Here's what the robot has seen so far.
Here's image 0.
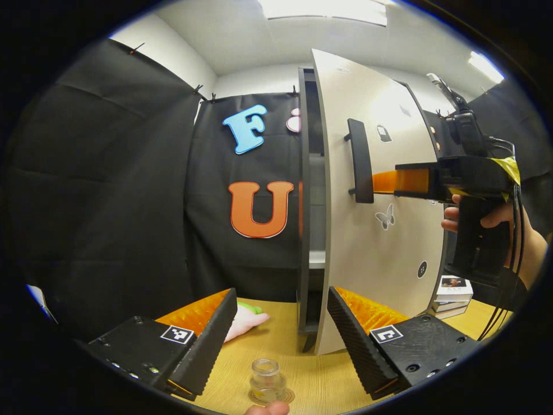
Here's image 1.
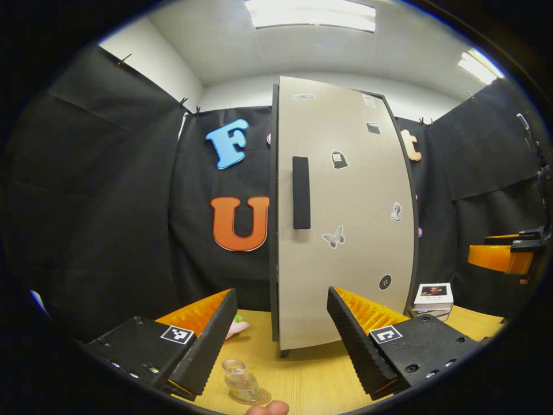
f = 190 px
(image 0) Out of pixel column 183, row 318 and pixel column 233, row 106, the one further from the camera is pixel column 233, row 106.
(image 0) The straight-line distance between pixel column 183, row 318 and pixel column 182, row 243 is 0.852 m.
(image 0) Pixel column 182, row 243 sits 0.822 m from the camera.
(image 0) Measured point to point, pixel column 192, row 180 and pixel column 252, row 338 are 0.844 m apart.
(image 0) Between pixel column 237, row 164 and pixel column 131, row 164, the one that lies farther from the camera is pixel column 237, row 164.
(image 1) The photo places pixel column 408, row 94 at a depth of 1.217 m.
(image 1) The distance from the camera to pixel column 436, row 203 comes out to 0.827 m.
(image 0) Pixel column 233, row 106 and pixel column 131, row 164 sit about 0.709 m from each other.
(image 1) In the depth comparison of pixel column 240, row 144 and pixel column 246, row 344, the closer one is pixel column 246, row 344.
